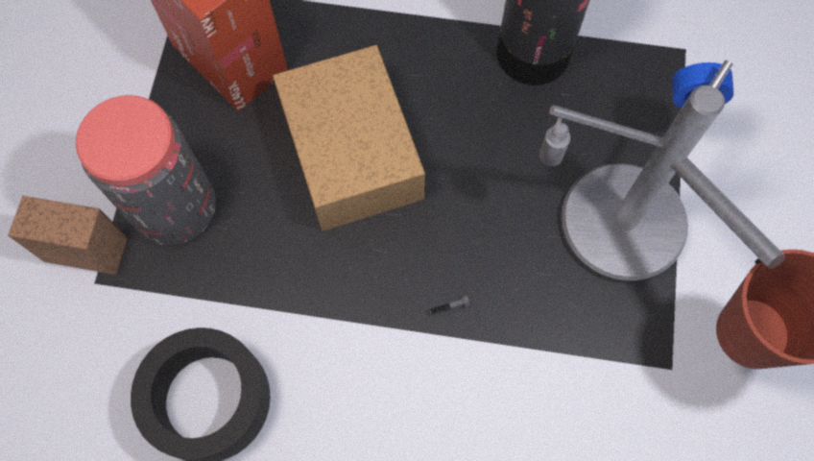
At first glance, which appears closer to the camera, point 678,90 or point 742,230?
point 742,230

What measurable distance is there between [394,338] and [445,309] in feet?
0.18

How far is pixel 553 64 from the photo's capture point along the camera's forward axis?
809mm

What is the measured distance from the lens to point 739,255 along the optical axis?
780 mm

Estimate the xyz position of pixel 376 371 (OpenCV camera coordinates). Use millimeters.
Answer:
(-27, 127, 744)

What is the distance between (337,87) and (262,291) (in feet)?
0.67

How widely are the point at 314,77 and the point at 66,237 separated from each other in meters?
0.26

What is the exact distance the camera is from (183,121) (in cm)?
83.0

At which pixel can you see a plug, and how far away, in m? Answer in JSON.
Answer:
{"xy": [555, 145], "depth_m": 0.621}

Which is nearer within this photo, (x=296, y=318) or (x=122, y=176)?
(x=122, y=176)

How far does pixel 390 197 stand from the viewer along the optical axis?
766 mm

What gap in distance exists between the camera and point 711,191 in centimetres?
60.5

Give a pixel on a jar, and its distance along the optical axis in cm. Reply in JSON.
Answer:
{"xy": [146, 169], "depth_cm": 64.4}

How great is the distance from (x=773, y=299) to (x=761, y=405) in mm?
129

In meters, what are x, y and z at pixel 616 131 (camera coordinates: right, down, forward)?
(0.155, -0.073, 0.608)

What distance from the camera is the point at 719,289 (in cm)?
76.8

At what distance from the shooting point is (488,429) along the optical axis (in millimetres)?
726

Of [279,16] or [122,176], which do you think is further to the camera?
[279,16]

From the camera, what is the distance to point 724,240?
0.79 metres
